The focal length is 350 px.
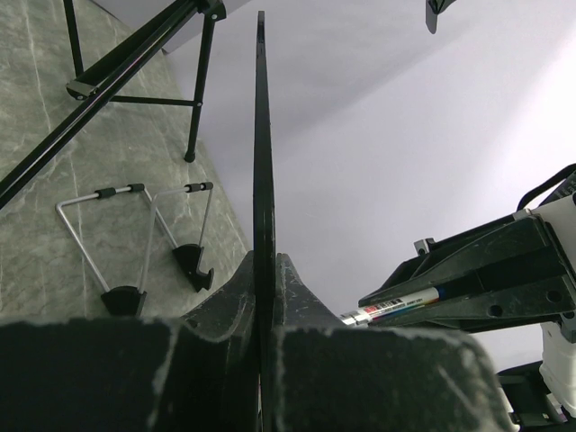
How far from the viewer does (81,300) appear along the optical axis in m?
0.331

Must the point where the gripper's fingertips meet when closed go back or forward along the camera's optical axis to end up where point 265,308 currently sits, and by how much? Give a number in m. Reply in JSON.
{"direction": "back", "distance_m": 0.059}

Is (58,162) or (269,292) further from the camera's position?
(58,162)

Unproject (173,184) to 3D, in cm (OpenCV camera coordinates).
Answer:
(-18.6, -5.6, 57.8)

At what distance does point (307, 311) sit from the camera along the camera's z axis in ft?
0.278

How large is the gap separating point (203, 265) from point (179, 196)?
0.395 feet

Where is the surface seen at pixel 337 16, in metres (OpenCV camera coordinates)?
(0.105, -0.415, 0.719)

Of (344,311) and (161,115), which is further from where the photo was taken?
(344,311)

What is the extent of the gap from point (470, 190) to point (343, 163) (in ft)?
0.845

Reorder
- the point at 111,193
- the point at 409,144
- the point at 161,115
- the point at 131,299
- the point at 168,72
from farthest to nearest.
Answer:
the point at 168,72
the point at 409,144
the point at 161,115
the point at 111,193
the point at 131,299

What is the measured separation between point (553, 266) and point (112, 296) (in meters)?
0.372

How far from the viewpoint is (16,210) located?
310mm

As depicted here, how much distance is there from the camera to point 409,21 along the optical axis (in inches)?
27.28

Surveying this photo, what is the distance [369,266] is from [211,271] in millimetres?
376

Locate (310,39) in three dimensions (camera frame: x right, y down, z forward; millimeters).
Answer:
(49, -376, 735)

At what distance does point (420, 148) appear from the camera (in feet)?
2.328

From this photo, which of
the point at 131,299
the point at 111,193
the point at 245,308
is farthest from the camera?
the point at 111,193

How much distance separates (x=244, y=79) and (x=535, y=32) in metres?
0.571

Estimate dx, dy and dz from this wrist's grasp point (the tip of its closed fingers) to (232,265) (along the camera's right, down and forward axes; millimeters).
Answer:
(-94, 69, 504)

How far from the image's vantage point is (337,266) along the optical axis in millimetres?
766

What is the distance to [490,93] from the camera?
2.211 ft

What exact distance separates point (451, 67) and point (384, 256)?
0.396 m

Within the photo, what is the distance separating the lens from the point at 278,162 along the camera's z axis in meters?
0.772

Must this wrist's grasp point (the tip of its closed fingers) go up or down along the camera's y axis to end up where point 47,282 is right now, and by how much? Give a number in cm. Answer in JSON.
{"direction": "down", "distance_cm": 3.9}

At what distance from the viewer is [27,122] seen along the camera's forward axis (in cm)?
36.0

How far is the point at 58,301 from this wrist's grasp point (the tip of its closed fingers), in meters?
0.260

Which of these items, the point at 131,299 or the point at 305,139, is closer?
the point at 131,299
